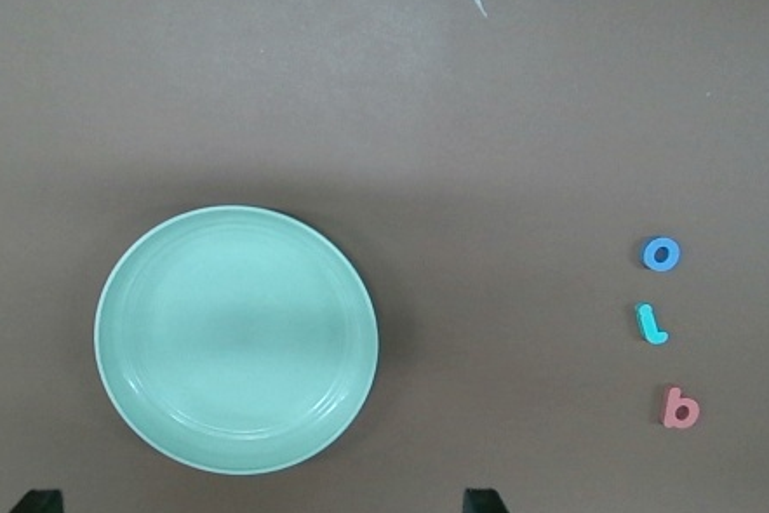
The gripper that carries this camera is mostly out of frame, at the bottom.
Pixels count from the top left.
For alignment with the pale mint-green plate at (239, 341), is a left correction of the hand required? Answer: yes
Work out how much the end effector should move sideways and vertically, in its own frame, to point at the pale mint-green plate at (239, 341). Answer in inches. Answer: 1.6 left, then 1.3 down
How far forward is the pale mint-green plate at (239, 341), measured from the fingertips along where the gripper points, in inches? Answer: 12.9
